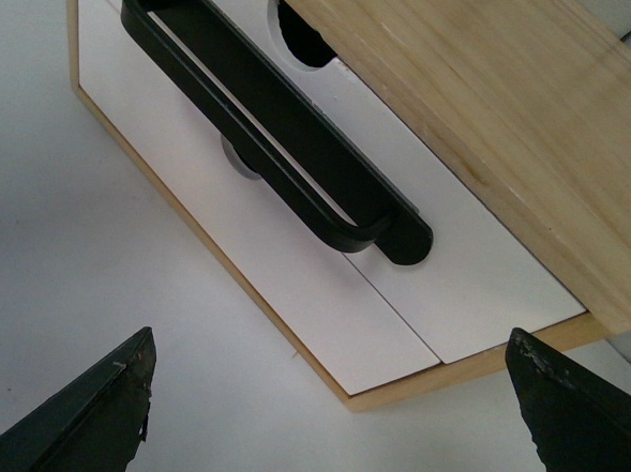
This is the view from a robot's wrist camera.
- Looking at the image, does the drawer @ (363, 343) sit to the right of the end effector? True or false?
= true
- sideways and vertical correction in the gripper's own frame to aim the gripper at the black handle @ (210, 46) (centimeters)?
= 4.6 to the left, then 5.0 up
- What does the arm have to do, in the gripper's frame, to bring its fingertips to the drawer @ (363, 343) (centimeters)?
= 3.7 to the right, then 11.3 down, then 11.9 forward
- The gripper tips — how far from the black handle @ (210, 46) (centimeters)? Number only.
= 16.2
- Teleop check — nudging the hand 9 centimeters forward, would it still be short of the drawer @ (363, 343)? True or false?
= true
